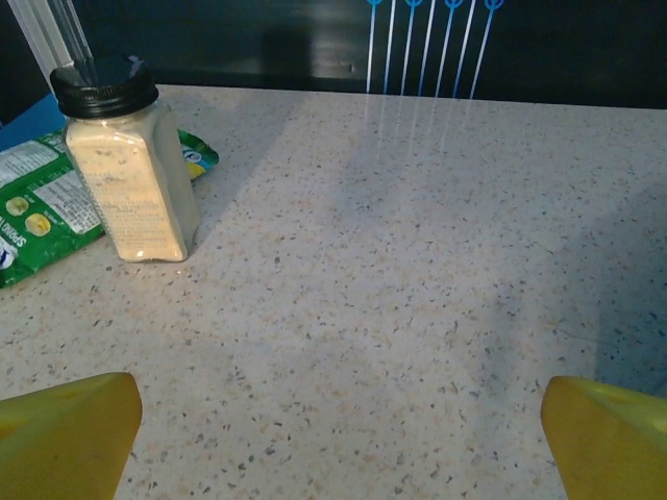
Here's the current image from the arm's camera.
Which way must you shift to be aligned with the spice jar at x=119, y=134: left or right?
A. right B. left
B
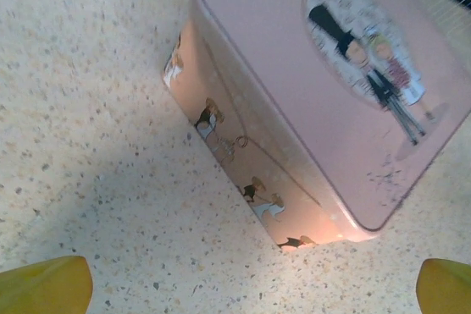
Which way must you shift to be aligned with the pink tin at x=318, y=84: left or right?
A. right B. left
A
